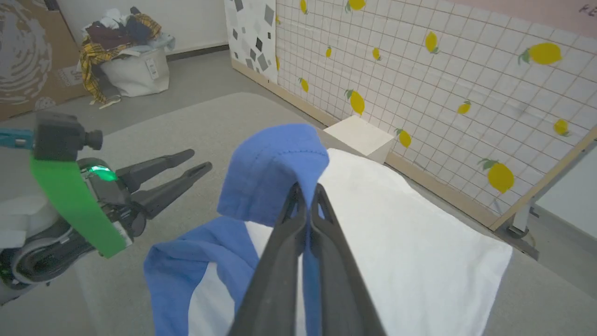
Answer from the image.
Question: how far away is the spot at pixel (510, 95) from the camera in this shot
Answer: 61.7 centimeters

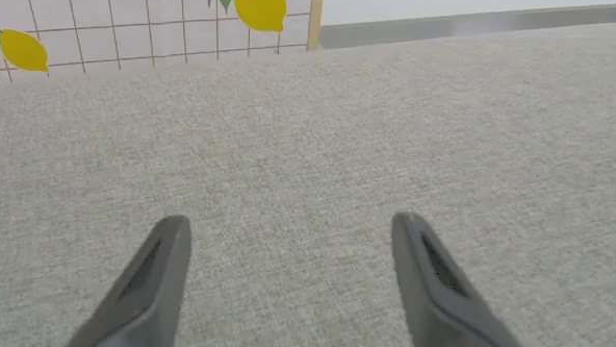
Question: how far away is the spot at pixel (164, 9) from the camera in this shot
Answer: 70.7 centimeters

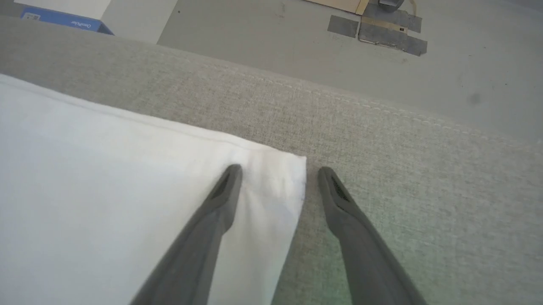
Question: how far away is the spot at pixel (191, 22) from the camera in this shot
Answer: 55.0 centimeters

